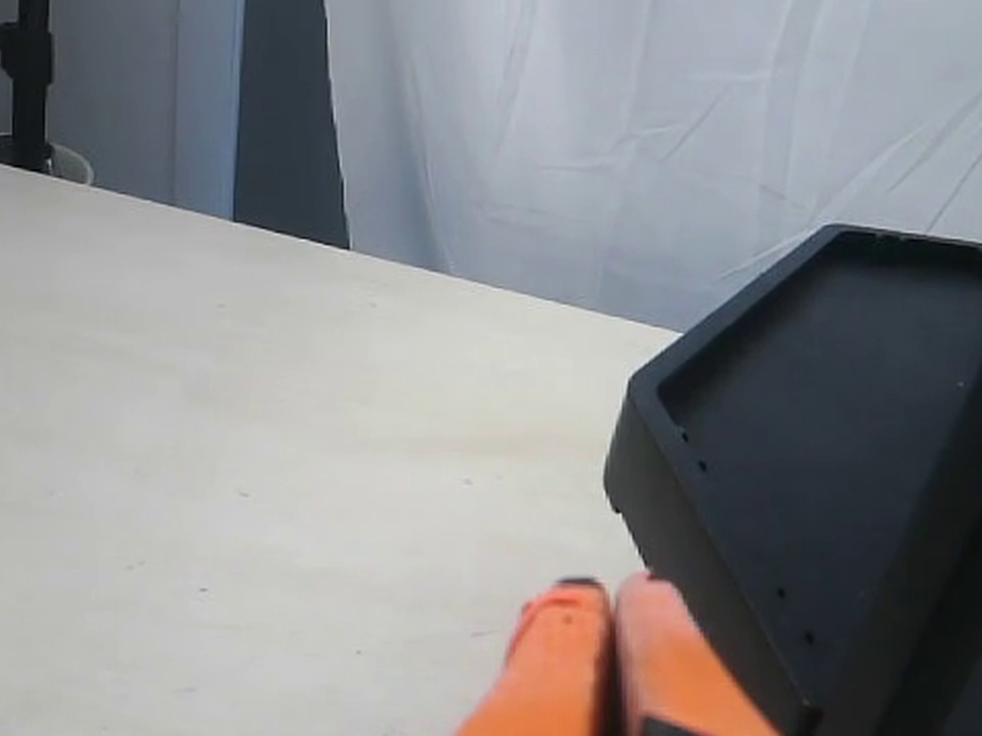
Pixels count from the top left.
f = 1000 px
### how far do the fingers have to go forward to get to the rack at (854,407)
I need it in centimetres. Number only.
19.2

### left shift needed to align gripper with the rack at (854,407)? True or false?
false

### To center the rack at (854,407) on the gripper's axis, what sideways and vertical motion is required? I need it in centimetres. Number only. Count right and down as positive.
[7.7, 4.7]

